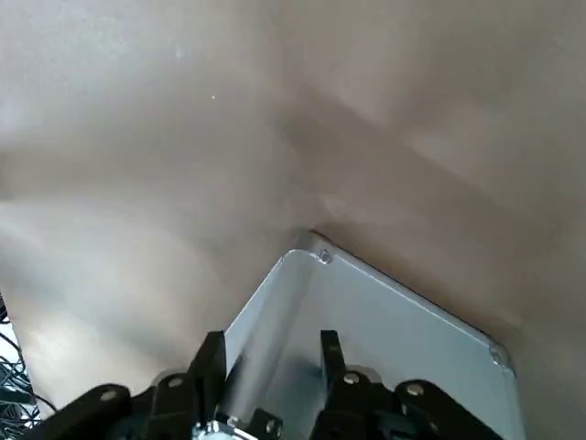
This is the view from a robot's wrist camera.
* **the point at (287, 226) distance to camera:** 225mm
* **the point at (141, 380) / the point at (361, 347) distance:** 430mm
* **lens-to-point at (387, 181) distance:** 184mm
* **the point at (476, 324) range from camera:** 227mm
